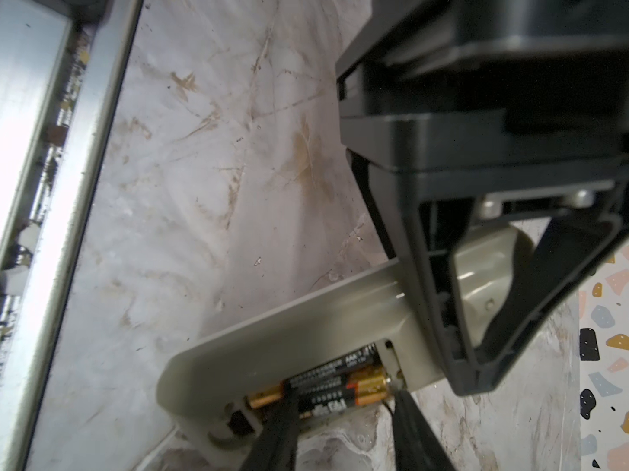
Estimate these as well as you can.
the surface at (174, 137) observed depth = 164 millimeters.
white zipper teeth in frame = Nope.
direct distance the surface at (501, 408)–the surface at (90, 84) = 447 millimeters.
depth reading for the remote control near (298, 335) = 92 millimeters.
